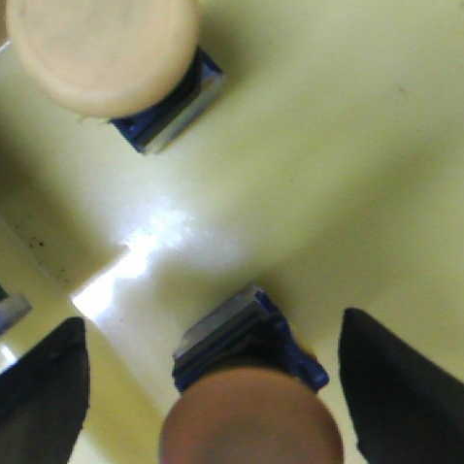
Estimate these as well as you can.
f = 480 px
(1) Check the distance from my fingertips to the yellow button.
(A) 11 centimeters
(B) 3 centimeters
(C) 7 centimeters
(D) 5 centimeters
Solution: (C) 7 centimeters
